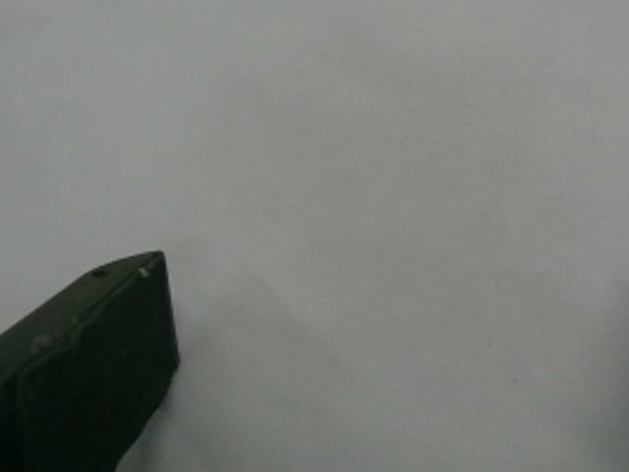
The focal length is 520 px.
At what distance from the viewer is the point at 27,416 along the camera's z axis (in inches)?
2.29

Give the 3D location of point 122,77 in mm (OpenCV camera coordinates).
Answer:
(-46, -39, 133)

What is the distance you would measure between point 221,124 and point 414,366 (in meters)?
0.070

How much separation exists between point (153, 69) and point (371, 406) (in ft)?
0.317

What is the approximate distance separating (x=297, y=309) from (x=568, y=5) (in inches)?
4.15

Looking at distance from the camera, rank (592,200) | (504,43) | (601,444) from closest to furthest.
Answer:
(601,444) → (592,200) → (504,43)

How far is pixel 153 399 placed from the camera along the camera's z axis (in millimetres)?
88

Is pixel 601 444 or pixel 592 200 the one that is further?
pixel 592 200

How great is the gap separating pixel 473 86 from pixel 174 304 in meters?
0.083

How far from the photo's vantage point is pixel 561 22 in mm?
125

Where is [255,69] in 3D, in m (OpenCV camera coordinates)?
(-0.014, -0.041, 0.129)

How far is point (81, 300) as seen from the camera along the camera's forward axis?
0.236 ft

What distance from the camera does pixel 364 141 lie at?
116 mm

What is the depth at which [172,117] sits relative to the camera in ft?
0.412

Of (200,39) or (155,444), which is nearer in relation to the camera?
(155,444)

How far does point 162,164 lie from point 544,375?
9.1 cm

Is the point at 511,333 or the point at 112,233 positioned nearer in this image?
the point at 511,333

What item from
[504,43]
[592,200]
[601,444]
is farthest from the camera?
[504,43]

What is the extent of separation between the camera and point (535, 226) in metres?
0.102

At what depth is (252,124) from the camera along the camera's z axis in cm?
12.2

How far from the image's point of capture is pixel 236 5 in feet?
0.460

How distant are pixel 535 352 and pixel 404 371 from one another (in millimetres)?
24

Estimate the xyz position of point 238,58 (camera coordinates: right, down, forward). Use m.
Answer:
(-0.018, -0.044, 0.132)
